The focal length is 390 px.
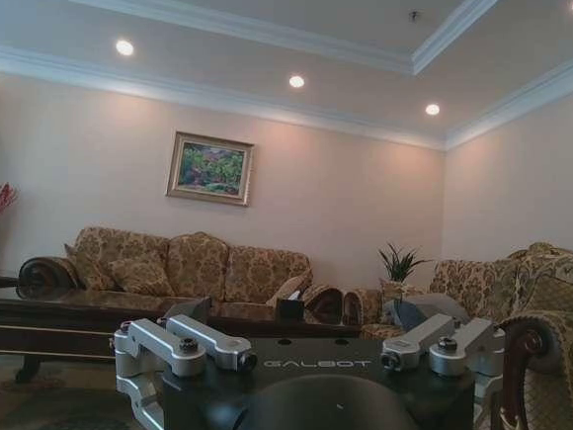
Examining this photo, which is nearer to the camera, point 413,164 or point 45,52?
point 45,52

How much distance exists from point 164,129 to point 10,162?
51.26 inches

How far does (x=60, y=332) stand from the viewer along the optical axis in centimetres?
142.5

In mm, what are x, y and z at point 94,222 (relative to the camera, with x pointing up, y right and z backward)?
(-68, -1662, -3319)

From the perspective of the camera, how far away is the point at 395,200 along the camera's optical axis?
3993 mm

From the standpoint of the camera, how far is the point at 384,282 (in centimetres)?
255.9

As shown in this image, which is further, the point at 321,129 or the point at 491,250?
the point at 321,129

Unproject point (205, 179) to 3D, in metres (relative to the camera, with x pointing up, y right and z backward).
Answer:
(0.330, -0.746, -3.586)

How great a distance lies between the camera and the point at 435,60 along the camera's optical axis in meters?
2.919

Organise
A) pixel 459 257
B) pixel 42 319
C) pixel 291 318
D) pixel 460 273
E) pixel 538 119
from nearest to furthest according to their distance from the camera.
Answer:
pixel 42 319
pixel 291 318
pixel 460 273
pixel 538 119
pixel 459 257

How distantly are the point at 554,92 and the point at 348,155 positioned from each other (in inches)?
69.99

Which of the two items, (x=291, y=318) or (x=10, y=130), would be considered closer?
(x=291, y=318)

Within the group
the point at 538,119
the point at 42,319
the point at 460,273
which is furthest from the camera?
the point at 538,119

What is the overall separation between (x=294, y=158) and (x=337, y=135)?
1.721 ft

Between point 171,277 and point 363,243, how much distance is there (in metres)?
1.853

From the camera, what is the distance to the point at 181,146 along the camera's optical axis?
357.1 cm

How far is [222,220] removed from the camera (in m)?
3.573

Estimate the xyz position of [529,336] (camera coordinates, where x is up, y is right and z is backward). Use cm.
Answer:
(-40.4, 80.5, -127.1)

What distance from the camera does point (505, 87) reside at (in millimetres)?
3205

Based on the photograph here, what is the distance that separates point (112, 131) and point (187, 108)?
710 millimetres

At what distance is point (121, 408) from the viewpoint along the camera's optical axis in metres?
1.759

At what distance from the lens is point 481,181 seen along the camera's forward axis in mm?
3600

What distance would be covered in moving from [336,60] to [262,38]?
1.991ft
